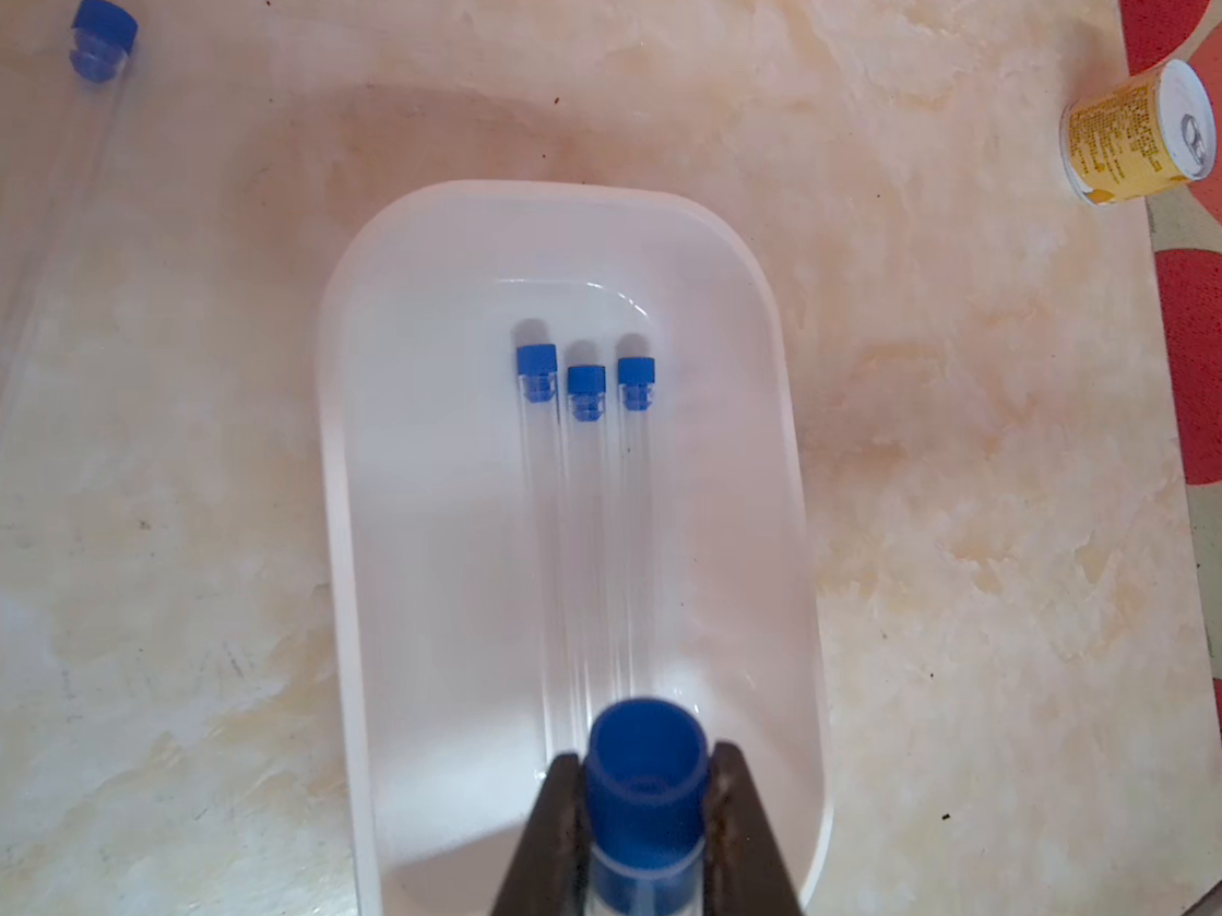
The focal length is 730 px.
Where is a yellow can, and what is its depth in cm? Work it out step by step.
Position in the image: (1139, 138)
Opposite edges: (1120, 86), (1156, 192)
Size in pixels = sqrt((1156 - 1120)^2 + (192 - 86)^2) = 112 px
True size ≈ 7.0 cm
Depth = focal length * true size / size in pixels = 730 * 7.0 / 112 = 45.6 cm
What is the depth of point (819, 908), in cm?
33.8
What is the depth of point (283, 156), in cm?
25.6
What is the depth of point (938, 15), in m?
0.459
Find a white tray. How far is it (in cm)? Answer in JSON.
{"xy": [477, 260], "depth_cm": 26.7}
